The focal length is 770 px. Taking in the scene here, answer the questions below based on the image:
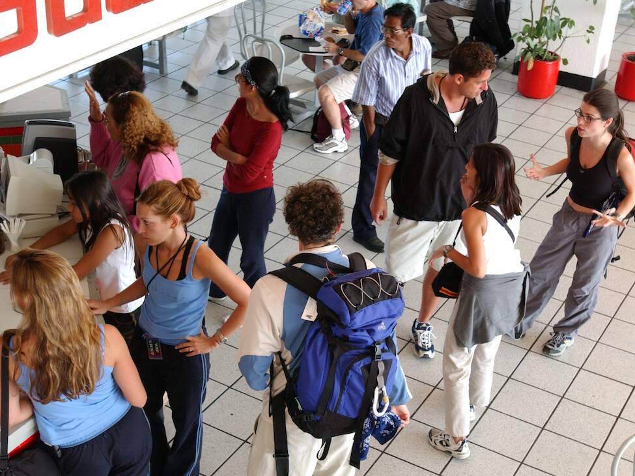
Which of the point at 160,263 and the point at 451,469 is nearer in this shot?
the point at 160,263

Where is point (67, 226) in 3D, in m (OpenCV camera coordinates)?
(-1.18, -0.05, 3.68)

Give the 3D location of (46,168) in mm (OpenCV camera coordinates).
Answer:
(-1366, -348, 3945)

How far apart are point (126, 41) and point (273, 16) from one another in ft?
23.2

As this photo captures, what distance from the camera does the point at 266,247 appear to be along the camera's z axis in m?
5.24

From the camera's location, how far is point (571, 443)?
387cm

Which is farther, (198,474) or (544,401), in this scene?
(544,401)

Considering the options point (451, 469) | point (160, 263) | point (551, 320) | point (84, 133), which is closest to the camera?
point (160, 263)

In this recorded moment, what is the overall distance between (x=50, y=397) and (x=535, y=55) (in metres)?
6.49

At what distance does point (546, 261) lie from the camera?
14.4 feet

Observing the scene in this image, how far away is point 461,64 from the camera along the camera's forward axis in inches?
147

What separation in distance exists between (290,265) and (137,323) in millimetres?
936

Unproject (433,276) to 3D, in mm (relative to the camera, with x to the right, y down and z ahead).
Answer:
(579, 192, 3837)

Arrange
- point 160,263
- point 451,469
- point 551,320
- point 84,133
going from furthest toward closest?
point 84,133 > point 551,320 > point 451,469 > point 160,263

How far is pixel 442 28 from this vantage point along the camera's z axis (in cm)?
838

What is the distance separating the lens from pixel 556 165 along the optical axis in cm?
432

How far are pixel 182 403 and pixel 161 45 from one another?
17.7 feet

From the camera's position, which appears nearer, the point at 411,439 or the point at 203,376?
the point at 203,376

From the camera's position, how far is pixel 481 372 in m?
3.68

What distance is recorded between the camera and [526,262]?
523 cm

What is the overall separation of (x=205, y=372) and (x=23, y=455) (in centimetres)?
77

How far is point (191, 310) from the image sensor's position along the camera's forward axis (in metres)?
3.04

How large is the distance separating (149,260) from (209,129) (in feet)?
12.9
